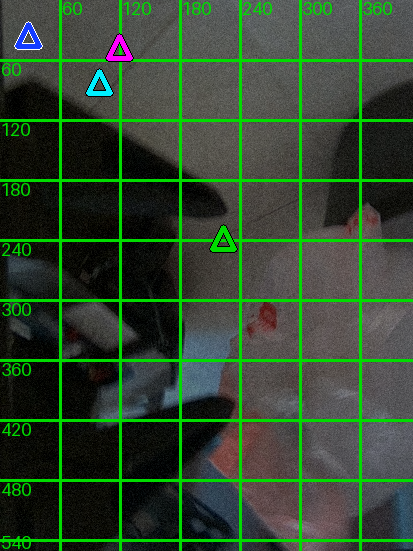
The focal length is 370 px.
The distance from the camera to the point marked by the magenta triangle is 49.8 cm.
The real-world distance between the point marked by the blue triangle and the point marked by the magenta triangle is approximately 13.5 cm.
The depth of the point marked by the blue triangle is 51.2 cm.
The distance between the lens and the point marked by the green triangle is 69.9 cm.
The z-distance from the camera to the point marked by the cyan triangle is 53.8 cm.
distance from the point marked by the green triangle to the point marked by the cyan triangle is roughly 32.6 cm
